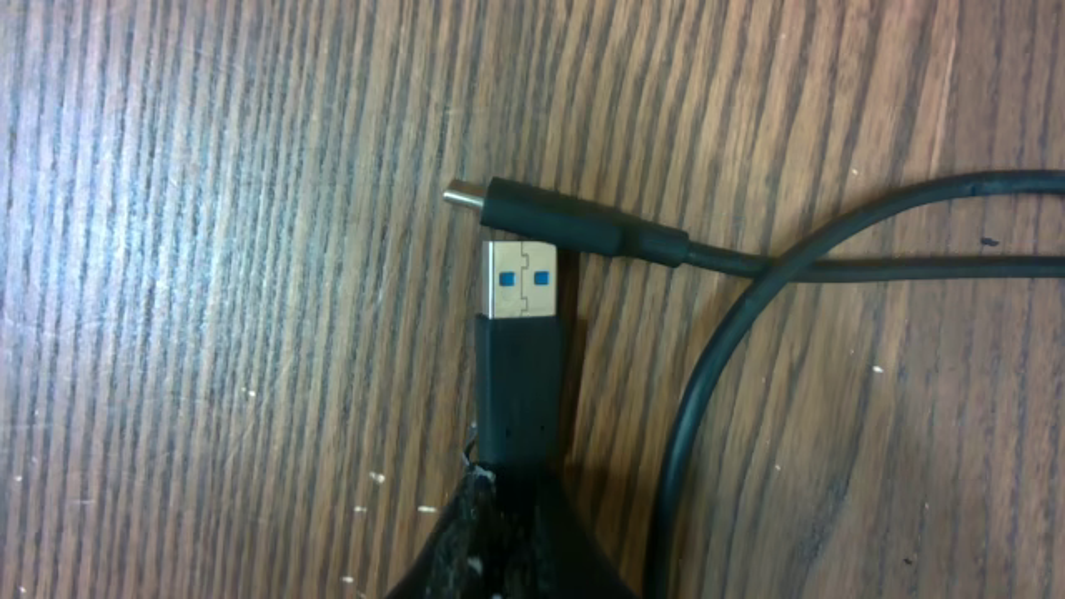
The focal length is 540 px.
Determine whether the small connector located at (520, 273) is narrower than 1.1in. (yes/no)
=> yes
